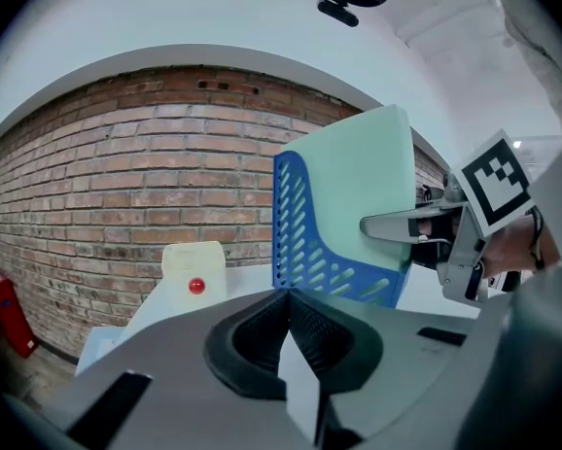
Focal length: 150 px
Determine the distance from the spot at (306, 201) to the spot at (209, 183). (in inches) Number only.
13.0
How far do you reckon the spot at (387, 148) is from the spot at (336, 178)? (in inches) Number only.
3.1
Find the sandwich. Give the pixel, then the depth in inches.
no sandwich in this image
